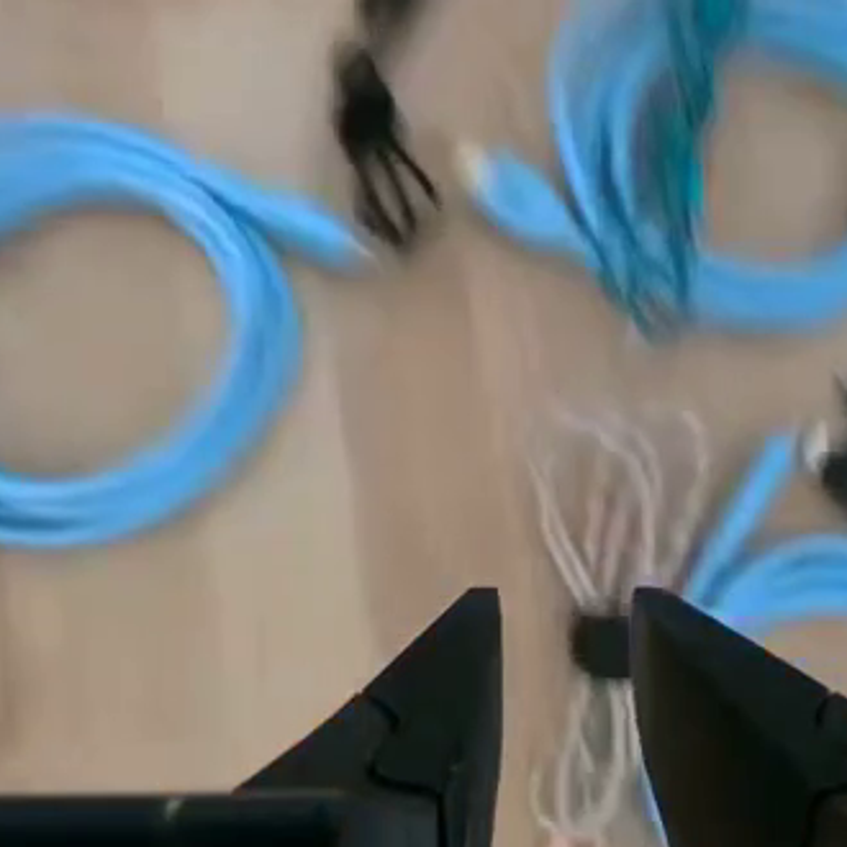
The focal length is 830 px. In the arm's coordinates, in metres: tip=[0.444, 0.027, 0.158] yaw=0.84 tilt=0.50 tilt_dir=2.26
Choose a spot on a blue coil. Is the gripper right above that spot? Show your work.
Blue coil: pixel (68, 334)
Where the gripper would land: (476, 601)
Gap right in the image ≈ -0.132 m
Gap up in the image ≈ 0.084 m
Image right, in the arm's axes = (cos(yaw), sin(yaw)) = (cos(0.84), sin(0.84)) = (0.667, 0.745)
Image up, in the arm's axes = (-sin(yaw), cos(yaw)) = (-0.745, 0.667)
Move = gap right × image right + gap up × image up = -0.132 × (0.667, 0.745) + 0.084 × (-0.745, 0.667) = (-0.151, -0.042) m
Goal = tip + move = (0.444, 0.027) + (-0.151, -0.042) = (0.293, -0.015) m
Distance to move = √((-0.151)² + (-0.042)²) = 0.157 m
Lined up (within 0.02 m)? 0.157 ≥ 0.02, so no
